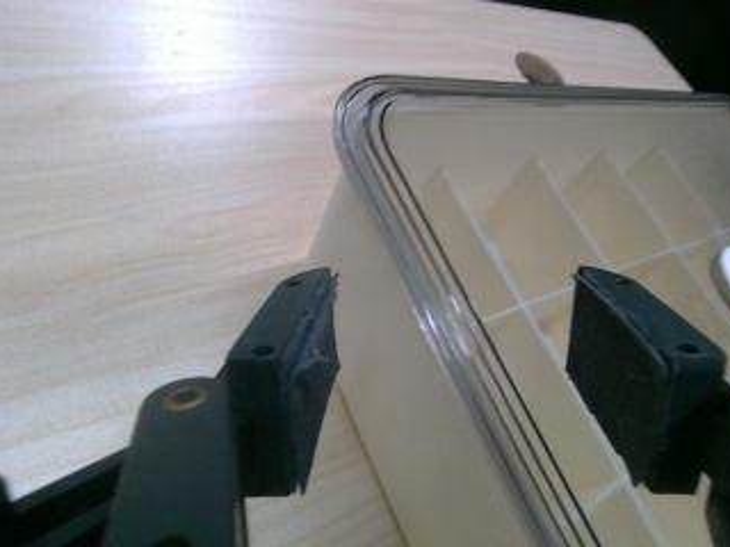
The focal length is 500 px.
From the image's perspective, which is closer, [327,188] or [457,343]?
[457,343]

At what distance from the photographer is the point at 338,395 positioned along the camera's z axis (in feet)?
0.600

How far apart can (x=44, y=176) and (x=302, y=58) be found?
0.144 m

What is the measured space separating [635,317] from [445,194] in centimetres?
12.2

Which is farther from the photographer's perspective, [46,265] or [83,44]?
[83,44]

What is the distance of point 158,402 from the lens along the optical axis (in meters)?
0.069

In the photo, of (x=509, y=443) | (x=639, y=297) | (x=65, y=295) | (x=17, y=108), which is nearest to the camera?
(x=639, y=297)

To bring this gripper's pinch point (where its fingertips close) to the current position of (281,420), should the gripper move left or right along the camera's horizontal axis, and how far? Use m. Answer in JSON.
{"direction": "left", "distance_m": 0.031}

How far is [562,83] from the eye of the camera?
385 mm

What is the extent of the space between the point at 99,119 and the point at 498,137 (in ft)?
0.522

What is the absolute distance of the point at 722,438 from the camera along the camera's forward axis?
63 millimetres

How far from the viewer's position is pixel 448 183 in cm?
19.0

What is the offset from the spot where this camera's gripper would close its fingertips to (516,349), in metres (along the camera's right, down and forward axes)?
(0.036, 0.020, 0.063)

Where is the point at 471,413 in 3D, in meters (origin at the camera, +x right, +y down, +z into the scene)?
(0.024, 0.031, 0.109)

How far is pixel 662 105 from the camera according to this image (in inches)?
9.49

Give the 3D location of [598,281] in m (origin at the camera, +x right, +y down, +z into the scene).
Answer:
(0.044, 0.002, 0.090)

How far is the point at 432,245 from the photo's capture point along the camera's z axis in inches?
4.89

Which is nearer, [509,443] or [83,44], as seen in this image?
[509,443]

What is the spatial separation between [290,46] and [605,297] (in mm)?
243

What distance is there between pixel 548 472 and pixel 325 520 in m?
0.086

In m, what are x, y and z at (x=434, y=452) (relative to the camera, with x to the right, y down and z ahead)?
(0.020, 0.050, 0.136)

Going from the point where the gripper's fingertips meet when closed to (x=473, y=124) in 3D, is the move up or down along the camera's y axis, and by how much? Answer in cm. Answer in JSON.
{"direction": "up", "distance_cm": 6.2}

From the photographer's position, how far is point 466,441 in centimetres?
12.3

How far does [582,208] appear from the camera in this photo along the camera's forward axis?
26.2 cm

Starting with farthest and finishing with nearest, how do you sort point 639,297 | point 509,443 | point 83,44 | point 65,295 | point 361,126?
point 83,44, point 65,295, point 361,126, point 509,443, point 639,297

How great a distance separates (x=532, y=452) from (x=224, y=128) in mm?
188

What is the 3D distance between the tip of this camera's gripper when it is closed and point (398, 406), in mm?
49
